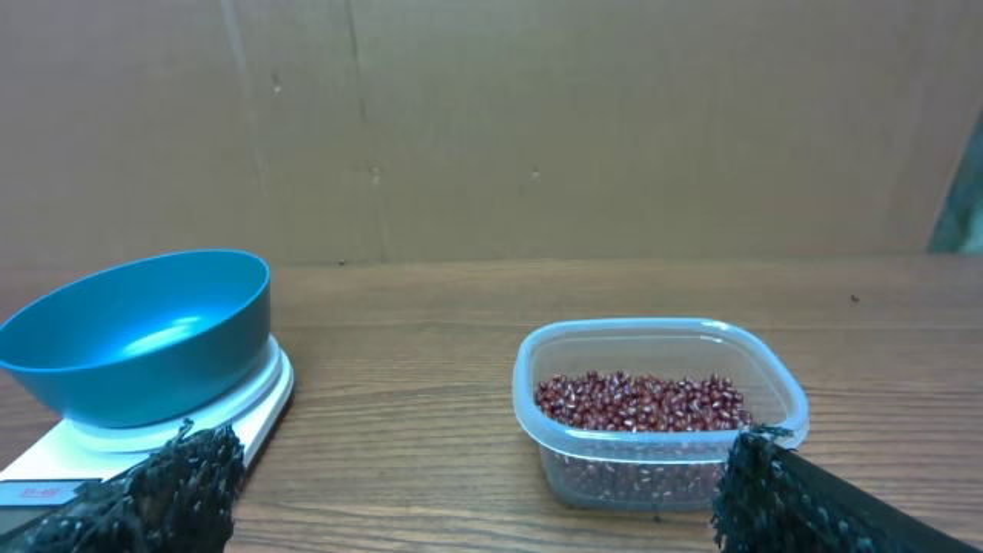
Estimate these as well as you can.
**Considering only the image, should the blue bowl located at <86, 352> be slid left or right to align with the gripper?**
right

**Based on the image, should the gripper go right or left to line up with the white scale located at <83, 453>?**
left

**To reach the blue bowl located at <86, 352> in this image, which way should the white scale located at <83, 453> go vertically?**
up

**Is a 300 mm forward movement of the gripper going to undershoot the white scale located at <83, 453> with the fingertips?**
nope

